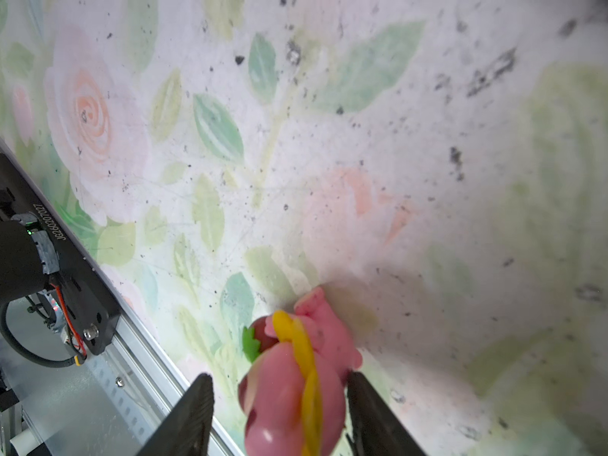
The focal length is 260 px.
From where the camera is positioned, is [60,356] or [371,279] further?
[60,356]

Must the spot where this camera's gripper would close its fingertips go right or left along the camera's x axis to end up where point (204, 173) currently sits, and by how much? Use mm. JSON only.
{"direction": "left", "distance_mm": 40}

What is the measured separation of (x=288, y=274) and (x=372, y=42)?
87 millimetres

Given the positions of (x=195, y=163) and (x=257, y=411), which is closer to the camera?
(x=257, y=411)

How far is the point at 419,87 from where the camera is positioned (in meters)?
0.085

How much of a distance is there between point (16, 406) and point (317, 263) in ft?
2.249

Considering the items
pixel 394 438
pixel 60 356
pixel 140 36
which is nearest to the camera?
pixel 394 438

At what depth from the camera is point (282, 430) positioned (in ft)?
0.241

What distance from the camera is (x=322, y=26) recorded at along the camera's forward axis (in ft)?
0.304

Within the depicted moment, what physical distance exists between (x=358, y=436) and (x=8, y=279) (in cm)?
26.0

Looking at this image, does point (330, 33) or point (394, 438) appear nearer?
point (394, 438)

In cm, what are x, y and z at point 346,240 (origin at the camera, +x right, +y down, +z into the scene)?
(1.6, 0.5, 10.5)

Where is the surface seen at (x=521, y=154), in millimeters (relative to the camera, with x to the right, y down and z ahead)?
(60, -19, 79)

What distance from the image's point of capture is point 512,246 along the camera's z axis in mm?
84

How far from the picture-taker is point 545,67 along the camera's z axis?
0.075 meters

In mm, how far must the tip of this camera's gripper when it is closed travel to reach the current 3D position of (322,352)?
21

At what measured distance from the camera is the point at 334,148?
3.91 inches

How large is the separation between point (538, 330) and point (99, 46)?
232mm

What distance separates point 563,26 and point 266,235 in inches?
4.16

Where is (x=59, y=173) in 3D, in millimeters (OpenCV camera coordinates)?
(-193, -40, 185)

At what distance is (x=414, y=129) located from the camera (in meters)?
0.088

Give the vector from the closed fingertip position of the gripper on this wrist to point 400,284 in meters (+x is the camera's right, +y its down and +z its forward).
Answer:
(0.046, -0.035, 0.009)

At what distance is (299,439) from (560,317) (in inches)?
3.36

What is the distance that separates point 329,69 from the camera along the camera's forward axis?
9.4 centimetres

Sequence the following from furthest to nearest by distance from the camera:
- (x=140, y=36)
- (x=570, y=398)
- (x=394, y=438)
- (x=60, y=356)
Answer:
(x=60, y=356), (x=140, y=36), (x=570, y=398), (x=394, y=438)

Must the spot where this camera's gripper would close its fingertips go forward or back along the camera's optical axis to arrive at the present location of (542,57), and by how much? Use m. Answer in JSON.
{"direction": "back", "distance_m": 0.017}

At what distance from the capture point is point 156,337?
17.6 centimetres
